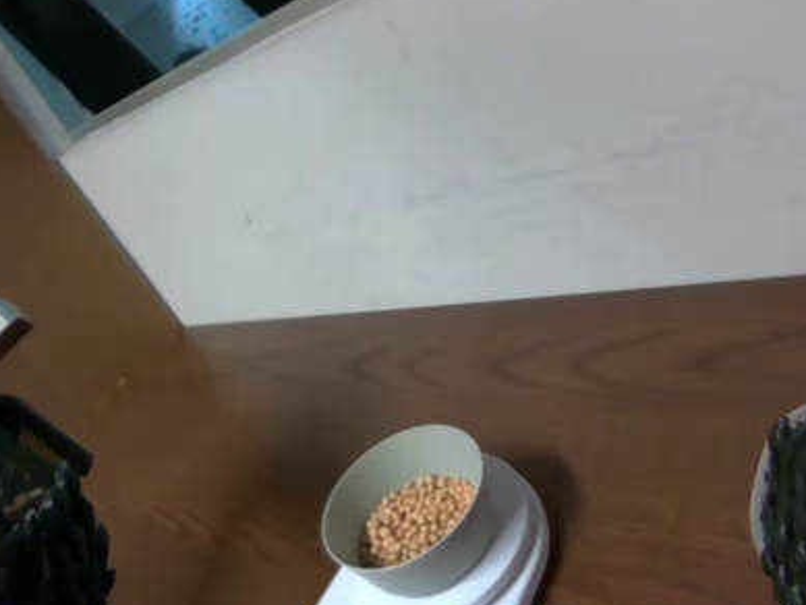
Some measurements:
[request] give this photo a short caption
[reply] tilted bowl of small beige balls on a wooden surface
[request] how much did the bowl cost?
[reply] there's no way to tell its price from the photo.
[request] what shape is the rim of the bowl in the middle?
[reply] round
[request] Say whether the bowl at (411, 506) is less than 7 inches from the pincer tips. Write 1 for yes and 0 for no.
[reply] 0
